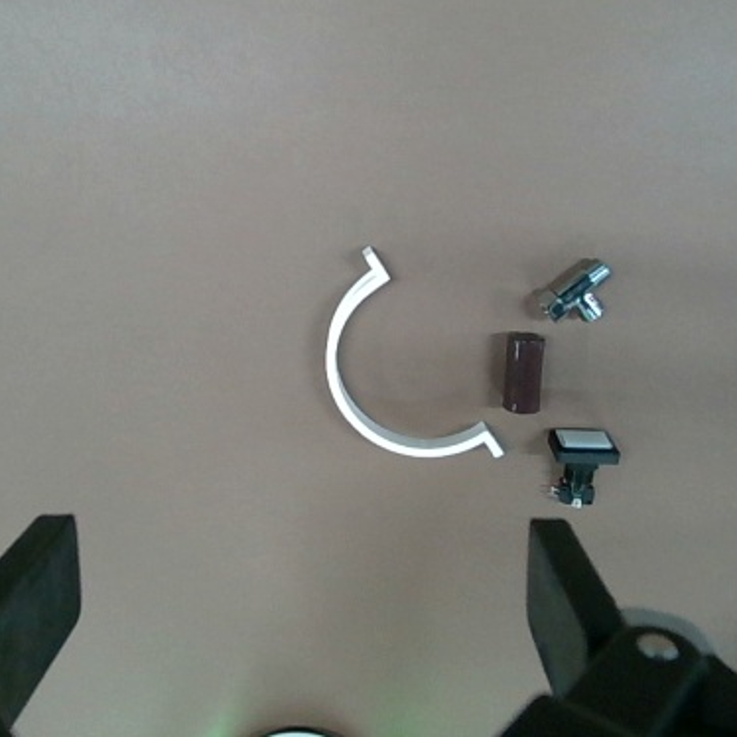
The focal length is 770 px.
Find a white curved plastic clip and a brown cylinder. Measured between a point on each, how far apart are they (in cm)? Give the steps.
White curved plastic clip: at (473, 436), depth ≈ 61.7 cm
Brown cylinder: at (527, 347), depth ≈ 59.9 cm
Offset in the image plane ≈ 8.3 cm
Depth offset = 61.7 − 59.9 = 1.8 cm
Distance = √(offset in the image plane² + depth offset²) = √(8.3² + 1.8²) = 8.5 cm
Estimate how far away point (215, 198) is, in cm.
60.2
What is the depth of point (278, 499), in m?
0.647
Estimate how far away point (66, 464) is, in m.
0.640
